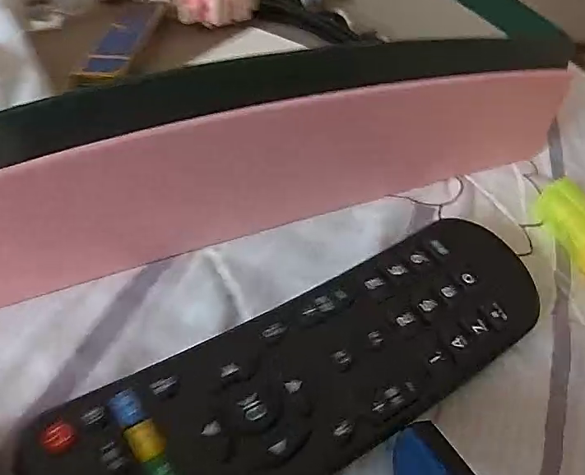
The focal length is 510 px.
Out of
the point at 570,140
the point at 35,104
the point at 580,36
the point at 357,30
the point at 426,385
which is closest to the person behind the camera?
the point at 35,104

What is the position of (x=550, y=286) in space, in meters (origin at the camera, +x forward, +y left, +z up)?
(0.158, -0.090, -0.014)

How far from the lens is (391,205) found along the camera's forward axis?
17.1 centimetres

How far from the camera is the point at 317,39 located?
239mm

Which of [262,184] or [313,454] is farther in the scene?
[262,184]

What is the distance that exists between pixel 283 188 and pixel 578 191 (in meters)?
0.123

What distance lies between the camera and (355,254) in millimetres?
153

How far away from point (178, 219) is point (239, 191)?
1.8 centimetres

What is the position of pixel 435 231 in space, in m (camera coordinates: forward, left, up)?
(0.147, -0.043, 0.002)

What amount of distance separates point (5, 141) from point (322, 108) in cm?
7.8

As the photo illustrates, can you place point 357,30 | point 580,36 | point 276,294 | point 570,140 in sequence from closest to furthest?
point 276,294 → point 570,140 → point 357,30 → point 580,36

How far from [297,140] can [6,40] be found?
8.9 cm

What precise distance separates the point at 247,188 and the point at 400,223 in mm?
56

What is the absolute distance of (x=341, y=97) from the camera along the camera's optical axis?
0.427ft

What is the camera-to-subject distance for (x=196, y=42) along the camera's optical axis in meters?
0.221

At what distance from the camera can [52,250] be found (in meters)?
0.117

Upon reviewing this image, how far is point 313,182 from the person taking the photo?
149mm

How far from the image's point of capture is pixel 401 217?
0.167 m

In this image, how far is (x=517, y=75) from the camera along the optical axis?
0.532 ft

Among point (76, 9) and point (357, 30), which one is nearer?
point (76, 9)

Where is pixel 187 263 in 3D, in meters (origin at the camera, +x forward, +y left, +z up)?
(0.141, 0.030, -0.007)

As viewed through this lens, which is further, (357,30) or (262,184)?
(357,30)
